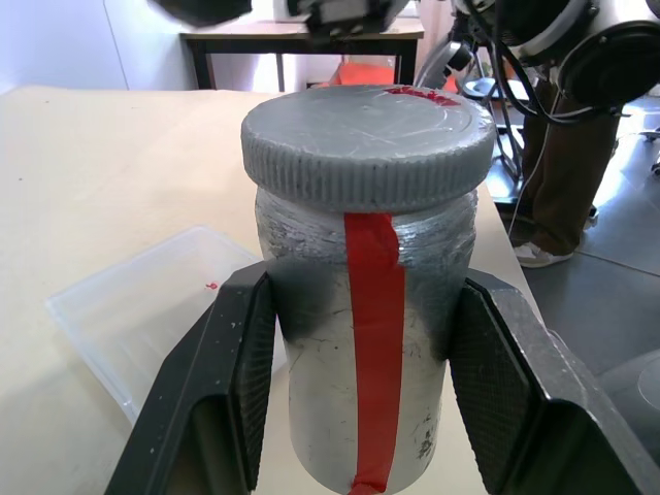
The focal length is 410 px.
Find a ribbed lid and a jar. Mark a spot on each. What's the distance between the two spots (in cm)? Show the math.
Ribbed lid: pixel (369, 143), depth ≈ 6.5 cm
Jar: pixel (369, 340), depth ≈ 7.5 cm
Difference across the image ≈ 3.4 cm
Depth difference = 7.5 − 6.5 = 1.0 cm
Straight-line distance = √(difference across the image² + depth difference²) = √(3.4² + 1.0²) = 3.5 cm
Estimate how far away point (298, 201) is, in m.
0.07
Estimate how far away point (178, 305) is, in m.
0.28
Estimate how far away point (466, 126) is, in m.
0.07
